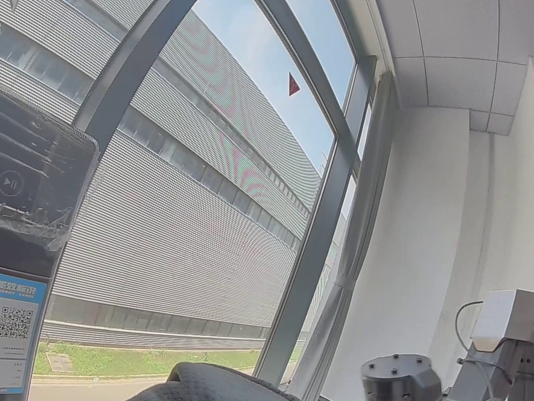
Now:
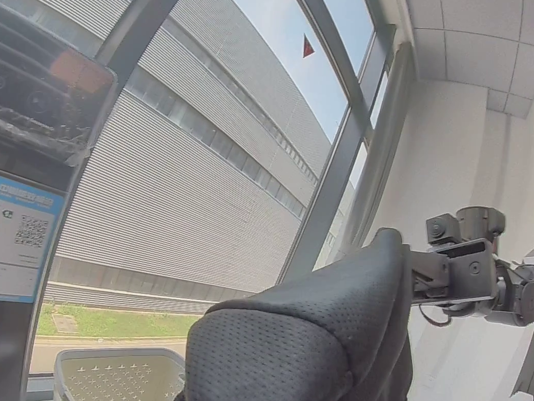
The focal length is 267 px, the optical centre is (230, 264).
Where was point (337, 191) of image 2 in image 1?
[330, 222]
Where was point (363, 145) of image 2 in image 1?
[352, 177]
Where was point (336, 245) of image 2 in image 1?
[332, 277]
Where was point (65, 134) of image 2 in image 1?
[43, 218]
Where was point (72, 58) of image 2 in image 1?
[47, 129]
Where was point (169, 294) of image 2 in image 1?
[163, 338]
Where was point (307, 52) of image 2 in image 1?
[293, 89]
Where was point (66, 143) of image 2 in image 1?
[45, 228]
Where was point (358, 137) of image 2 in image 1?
[347, 170]
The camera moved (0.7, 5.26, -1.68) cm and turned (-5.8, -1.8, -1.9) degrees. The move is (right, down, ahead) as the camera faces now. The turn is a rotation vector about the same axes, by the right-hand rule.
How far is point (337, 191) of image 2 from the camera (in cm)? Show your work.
Match in image 1: (330, 222)
Lens distortion: too large to triangulate
Estimated depth ≈ 152.8 cm
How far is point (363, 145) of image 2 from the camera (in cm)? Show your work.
Match in image 1: (352, 177)
Lens distortion: too large to triangulate
Estimated depth ≈ 157.4 cm
